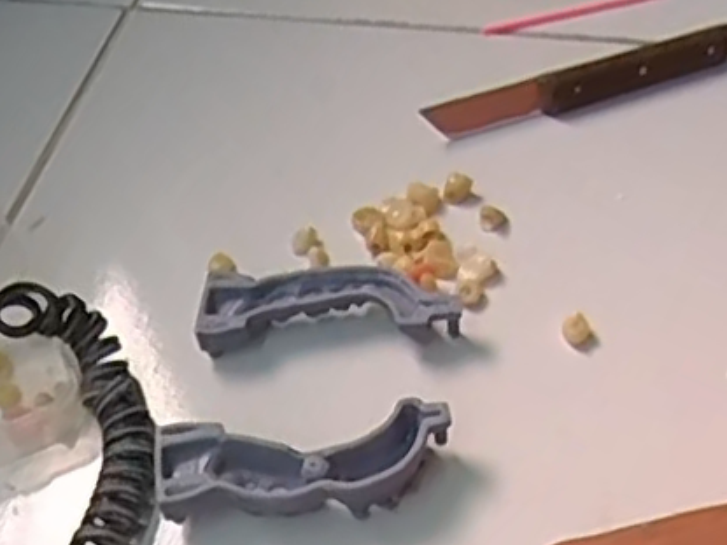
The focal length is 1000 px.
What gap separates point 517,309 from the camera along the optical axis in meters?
0.35

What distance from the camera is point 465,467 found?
31.5cm

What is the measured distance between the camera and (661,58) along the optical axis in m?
0.41

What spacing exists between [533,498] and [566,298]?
80 millimetres

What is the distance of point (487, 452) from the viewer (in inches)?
12.48

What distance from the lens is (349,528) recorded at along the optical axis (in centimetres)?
30.3

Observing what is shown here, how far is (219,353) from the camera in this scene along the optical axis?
34.9 centimetres

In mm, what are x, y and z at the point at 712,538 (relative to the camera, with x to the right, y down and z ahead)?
(80, 61, 220)

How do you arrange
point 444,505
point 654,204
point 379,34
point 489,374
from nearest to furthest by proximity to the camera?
point 444,505, point 489,374, point 654,204, point 379,34

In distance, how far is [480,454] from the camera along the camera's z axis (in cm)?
31.7

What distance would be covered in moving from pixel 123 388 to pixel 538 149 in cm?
18.5

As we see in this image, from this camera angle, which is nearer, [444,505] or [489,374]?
[444,505]

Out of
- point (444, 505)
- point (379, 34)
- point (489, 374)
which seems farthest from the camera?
point (379, 34)

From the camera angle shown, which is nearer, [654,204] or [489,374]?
[489,374]

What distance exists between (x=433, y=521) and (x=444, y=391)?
0.158 ft

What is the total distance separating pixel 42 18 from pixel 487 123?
220 millimetres

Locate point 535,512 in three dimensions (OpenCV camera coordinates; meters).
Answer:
(0.053, 0.074, 0.300)

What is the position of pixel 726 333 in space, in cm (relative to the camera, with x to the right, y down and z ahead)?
(12.6, 2.1, 33.7)

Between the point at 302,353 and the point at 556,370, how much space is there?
8.8 centimetres

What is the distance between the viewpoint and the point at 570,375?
334 mm

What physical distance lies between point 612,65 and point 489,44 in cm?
6.6

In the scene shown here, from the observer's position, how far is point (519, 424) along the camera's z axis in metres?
0.32

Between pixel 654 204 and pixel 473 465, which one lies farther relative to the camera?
pixel 654 204
